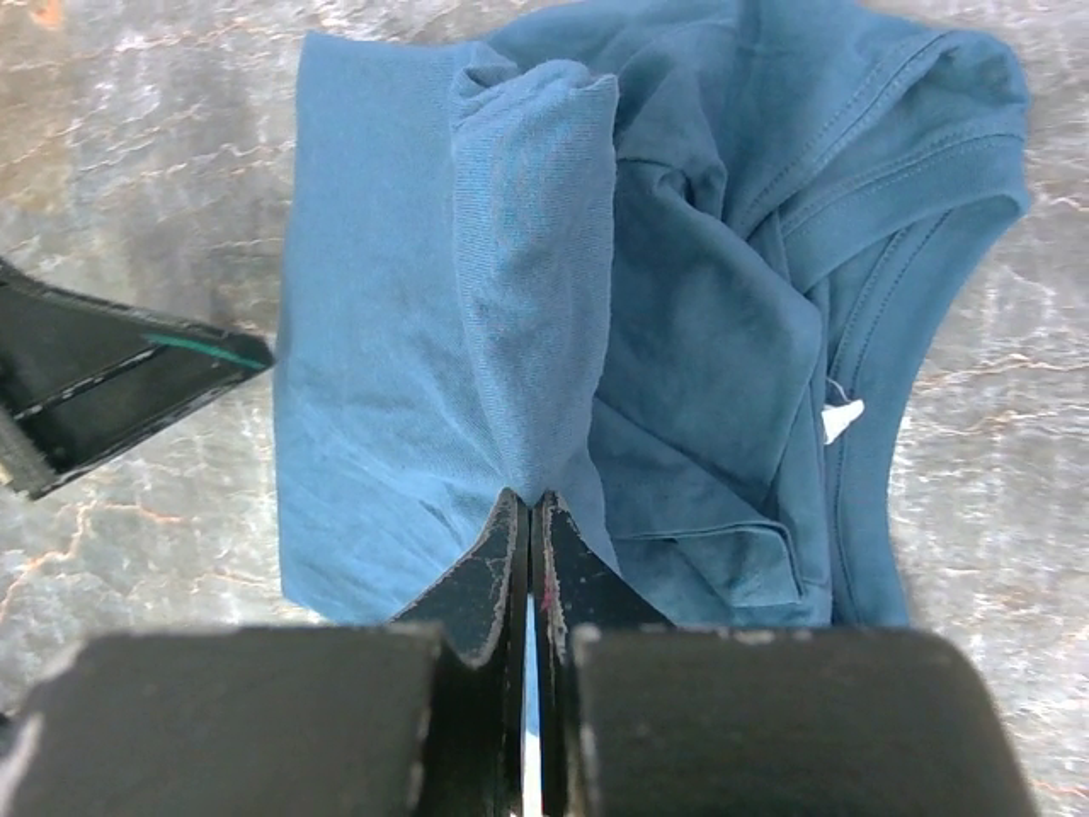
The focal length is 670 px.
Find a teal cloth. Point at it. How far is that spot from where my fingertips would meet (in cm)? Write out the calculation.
Where the fingertips would meet: pixel (532, 503), depth: about 14.9 cm
Teal cloth: pixel (603, 239), depth: about 14.4 cm
Ahead = object depth - fingertip depth = 14.4 - 14.9 = -0.5 cm
Right of the fingertips: about 1.5 cm
Down from the fingertips: about -5.8 cm
Total distance = sqrt(ahead^2 + right^2 + down^2) = sqrt((-0.5)^2 + 1.5^2 + (-5.8)^2) = 6.0 cm
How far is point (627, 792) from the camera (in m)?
0.029
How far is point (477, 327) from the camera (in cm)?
13.8
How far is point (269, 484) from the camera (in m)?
0.337
